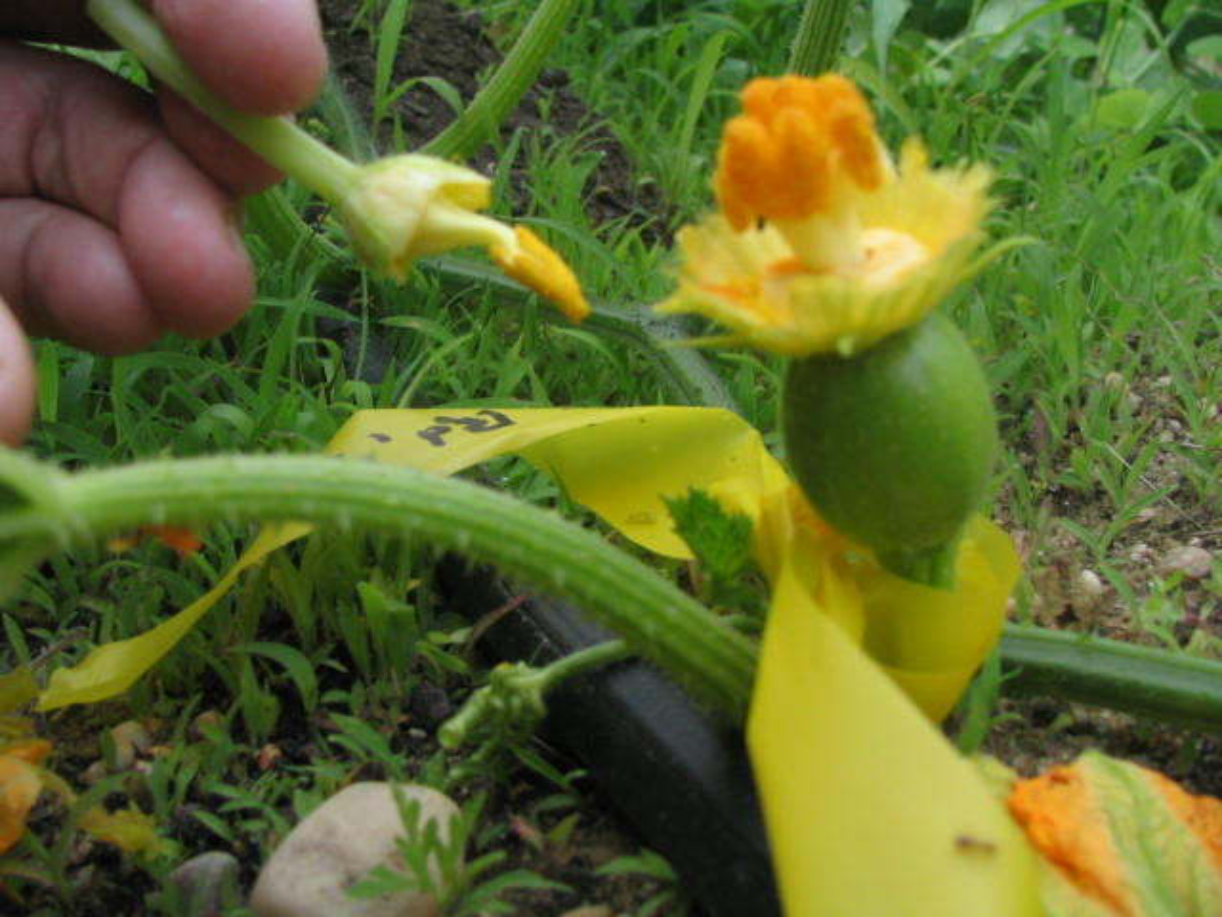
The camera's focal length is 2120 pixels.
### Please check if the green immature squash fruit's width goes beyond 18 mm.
Yes.

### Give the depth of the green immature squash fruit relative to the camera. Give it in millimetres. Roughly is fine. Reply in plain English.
The green immature squash fruit lies at roughly 359 mm from the camera.

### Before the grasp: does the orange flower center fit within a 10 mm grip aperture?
No.

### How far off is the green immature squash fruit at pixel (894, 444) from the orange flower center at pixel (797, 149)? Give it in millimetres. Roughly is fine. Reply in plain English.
From the orange flower center at pixel (797, 149) to the green immature squash fruit at pixel (894, 444) it is 53 mm.

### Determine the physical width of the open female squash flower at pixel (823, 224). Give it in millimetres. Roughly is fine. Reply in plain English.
The real width of the open female squash flower at pixel (823, 224) is roughly 52 mm.

